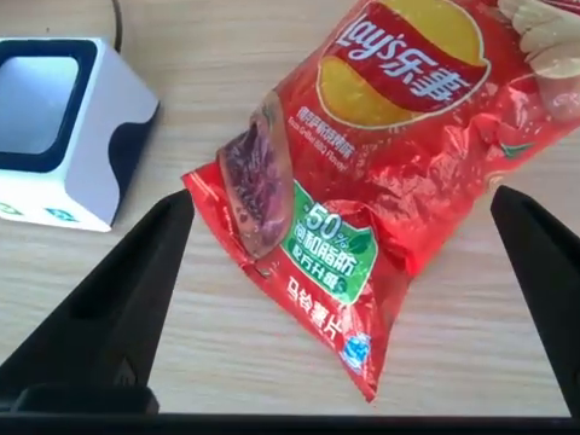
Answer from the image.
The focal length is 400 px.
**Question:** Which one is closer to the lens, the white barcode scanner at pixel (x=35, y=121) or the surface at (x=575, y=210), in this image?
**Answer:** surface at (x=575, y=210)

**Question:** How far does the surface at (x=482, y=245) lie from the point of view of this shot (cm)?
**Answer:** 22

**Question:** Estimate the distance from the camera to the red chips bag at pixel (x=390, y=181). (Unit: cm)
**Answer:** 17

**Question:** does the surface at (x=416, y=39) exceed 8 cm in distance from the camera
Answer yes or no.
**Answer:** Yes

**Question:** the surface at (x=446, y=116) further from lens than the surface at (x=439, y=402)
Answer yes or no.
**Answer:** No

**Question:** By how much does the camera's distance to the surface at (x=180, y=47) exceed its distance to the surface at (x=433, y=155) (cm)?
**Answer:** 18

**Question:** How far is it from the white barcode scanner at pixel (x=35, y=121) over to the surface at (x=446, y=116) (cm)?
**Answer:** 25

**Question:** Not the pixel distance, the real one: how far is the red chips bag at pixel (x=390, y=181) from the surface at (x=433, y=155) (cm)?
**Answer:** 2

